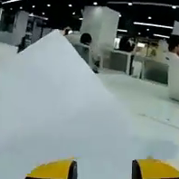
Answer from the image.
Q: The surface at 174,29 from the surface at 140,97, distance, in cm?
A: Around 264 cm.
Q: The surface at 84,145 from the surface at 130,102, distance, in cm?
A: Around 31 cm.
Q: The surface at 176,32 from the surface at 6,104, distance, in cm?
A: Around 311 cm.
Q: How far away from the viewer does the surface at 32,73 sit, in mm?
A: Around 208 mm.
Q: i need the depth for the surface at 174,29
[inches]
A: Around 108 in.
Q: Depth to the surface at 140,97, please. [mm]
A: Around 608 mm.
